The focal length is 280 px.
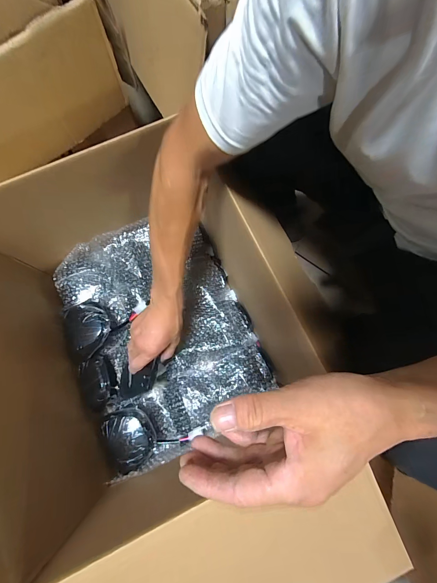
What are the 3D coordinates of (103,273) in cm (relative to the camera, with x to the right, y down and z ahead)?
(-28.6, -4.6, 68.2)

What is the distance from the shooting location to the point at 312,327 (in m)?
0.398

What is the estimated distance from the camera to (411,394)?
185 mm

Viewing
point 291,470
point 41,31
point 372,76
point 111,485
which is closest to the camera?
point 291,470

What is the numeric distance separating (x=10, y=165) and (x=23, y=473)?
1.791 feet

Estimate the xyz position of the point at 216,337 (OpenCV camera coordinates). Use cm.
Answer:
(-0.4, 10.7, 63.5)

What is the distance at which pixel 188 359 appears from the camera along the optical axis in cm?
62.8

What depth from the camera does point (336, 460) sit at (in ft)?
0.540

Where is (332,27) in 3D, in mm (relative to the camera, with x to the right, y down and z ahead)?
(74, -171, 177)

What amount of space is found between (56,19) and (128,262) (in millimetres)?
436

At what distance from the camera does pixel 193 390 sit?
0.619 m

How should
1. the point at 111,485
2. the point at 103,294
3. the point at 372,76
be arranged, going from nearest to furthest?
the point at 372,76 → the point at 111,485 → the point at 103,294

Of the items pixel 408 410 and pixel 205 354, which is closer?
pixel 408 410

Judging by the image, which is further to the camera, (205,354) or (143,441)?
(205,354)

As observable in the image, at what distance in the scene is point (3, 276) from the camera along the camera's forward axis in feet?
1.748

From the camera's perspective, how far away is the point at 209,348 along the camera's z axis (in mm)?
627

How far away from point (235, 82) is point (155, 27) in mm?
351

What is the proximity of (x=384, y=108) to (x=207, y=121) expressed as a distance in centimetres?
16.4

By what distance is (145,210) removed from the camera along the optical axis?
24.79 inches

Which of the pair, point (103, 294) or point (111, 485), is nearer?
point (111, 485)

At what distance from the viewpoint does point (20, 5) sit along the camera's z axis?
46.7cm

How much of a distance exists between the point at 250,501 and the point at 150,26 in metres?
0.669

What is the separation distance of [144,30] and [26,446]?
744 mm
